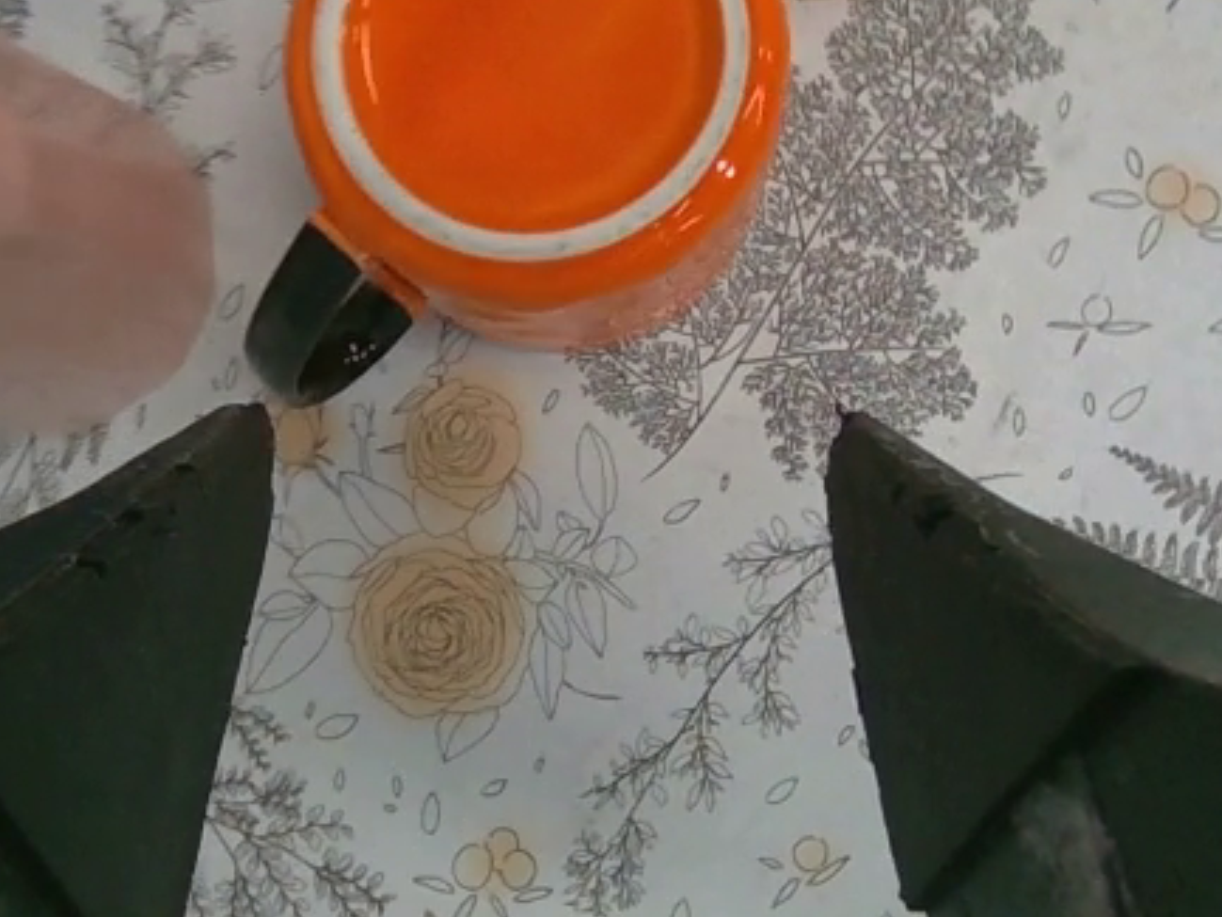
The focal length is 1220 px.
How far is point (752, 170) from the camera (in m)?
0.19
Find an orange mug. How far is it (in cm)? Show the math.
Position in the image: (540, 69)
Edges: (286, 89), (769, 155)
Apparent size = sqrt((769 - 286)^2 + (155 - 89)^2) = 487 px
Physical size: about 7.7 cm
Distance = focal length * physical size / apparent size = 1220 * 7.7 / 487 = 19.3 cm
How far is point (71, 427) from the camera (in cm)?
27.0
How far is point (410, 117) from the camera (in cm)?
19.0
